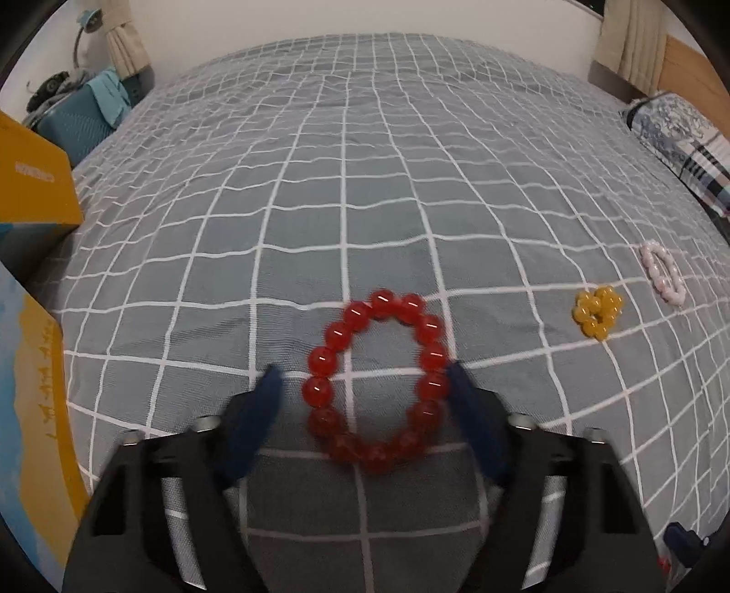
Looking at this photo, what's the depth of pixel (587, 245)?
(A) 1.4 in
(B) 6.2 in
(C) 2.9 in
B
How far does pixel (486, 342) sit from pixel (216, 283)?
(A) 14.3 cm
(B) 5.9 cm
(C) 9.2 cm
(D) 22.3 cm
A
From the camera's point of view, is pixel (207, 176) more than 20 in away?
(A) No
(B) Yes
A
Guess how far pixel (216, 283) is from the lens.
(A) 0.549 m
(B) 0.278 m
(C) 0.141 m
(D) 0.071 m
C
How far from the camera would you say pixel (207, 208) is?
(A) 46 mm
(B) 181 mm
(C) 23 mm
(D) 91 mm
B
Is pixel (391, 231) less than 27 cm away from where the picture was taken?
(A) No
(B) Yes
B
